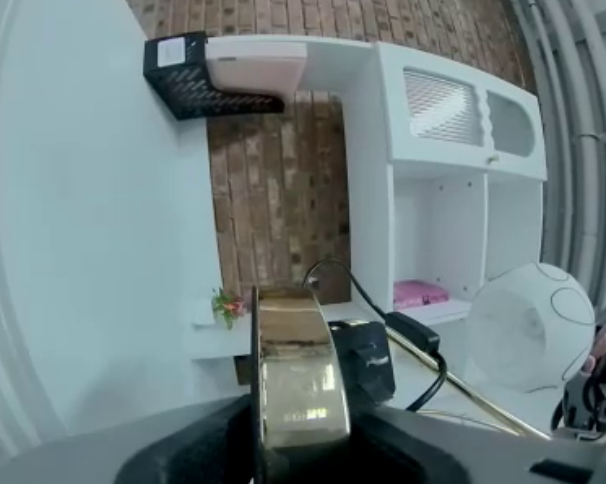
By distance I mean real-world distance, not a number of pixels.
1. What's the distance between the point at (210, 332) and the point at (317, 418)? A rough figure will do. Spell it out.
fifty-nine centimetres
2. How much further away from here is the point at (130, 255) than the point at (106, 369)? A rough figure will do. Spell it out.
twelve centimetres
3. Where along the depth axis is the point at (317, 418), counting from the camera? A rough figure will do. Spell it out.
seven centimetres
